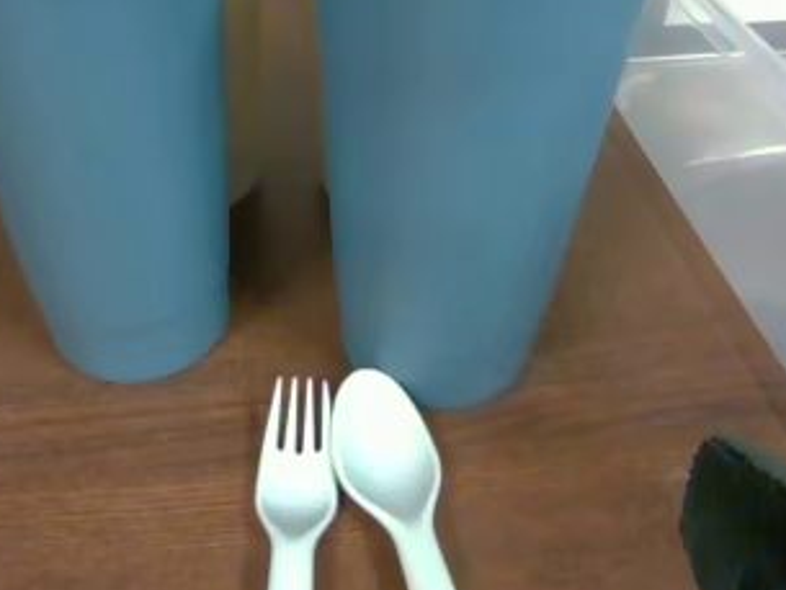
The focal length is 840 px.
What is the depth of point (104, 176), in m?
0.24
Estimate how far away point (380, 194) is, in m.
0.23
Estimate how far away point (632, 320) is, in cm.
31.9
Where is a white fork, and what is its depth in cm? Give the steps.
Position in the image: (295, 470)
Endpoints: (258, 515), (333, 515)
Size in the image = 333 − 258 = 75 px
True size ≈ 2.3 cm
Distance from the camera = focal length × true size / size in the image = 840 × 2.3 / 75 = 25.8 cm
